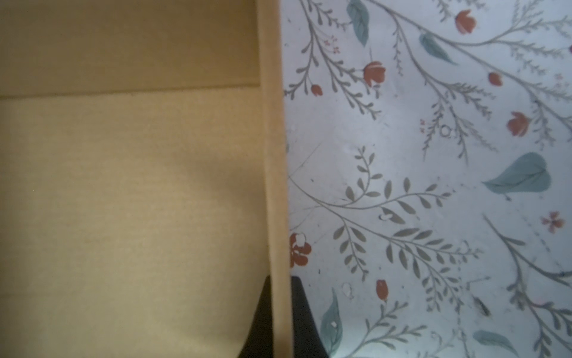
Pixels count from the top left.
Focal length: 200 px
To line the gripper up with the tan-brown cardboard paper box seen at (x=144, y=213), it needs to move 0.068m to the left.
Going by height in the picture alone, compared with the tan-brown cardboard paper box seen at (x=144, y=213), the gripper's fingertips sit lower.
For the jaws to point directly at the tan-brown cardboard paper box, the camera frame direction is up.
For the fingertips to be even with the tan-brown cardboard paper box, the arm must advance 0.015m.
